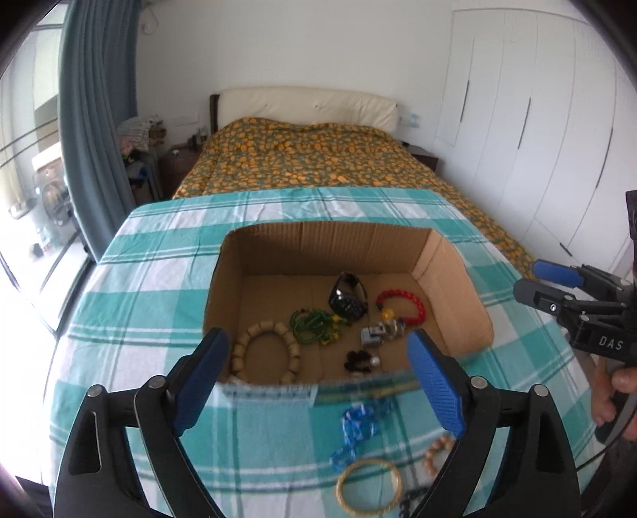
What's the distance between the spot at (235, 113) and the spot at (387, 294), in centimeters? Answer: Estimated: 207.4 cm.
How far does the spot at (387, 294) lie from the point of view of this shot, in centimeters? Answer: About 34.1 cm from the camera.
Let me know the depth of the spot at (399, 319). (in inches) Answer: 11.9 in.
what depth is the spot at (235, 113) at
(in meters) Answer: The camera is 1.731 m from the spot at (235, 113).
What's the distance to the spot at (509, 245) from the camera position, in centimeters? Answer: I'd say 100.3 cm.
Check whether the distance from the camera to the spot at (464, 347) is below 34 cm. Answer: Yep
